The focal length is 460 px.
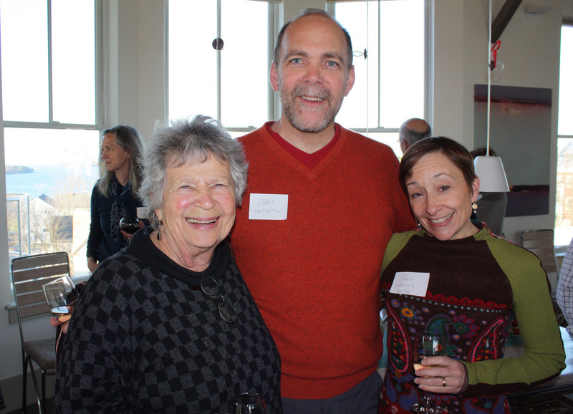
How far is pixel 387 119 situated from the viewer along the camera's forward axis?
570cm

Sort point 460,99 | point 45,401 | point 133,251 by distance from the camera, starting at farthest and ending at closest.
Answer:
point 460,99 → point 45,401 → point 133,251

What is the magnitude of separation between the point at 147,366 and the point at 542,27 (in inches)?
266

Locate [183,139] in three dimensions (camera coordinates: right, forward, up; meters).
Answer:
(-0.31, 1.38, 0.20)

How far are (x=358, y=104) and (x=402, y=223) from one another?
3.93m

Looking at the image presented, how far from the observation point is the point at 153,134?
1443 millimetres

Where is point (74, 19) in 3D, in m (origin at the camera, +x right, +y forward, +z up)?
(-2.00, 4.33, 1.77)

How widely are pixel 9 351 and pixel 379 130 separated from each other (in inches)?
175

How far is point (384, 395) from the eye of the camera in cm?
160

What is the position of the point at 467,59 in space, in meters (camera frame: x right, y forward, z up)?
(2.19, 5.56, 1.79)

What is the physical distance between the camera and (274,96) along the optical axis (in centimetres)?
536

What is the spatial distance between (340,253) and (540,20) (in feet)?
19.8

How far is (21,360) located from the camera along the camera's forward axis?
150 inches

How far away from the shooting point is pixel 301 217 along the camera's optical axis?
166 cm

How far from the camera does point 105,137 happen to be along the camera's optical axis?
3697mm

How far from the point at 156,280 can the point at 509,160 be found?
18.8ft

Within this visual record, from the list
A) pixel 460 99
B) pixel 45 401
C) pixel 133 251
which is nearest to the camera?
pixel 133 251

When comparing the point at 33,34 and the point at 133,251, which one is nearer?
the point at 133,251

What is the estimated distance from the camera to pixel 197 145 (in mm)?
1374

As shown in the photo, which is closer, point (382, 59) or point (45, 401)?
point (45, 401)

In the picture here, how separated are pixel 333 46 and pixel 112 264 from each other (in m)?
1.13

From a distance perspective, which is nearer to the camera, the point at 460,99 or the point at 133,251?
the point at 133,251

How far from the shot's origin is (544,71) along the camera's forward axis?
6160mm
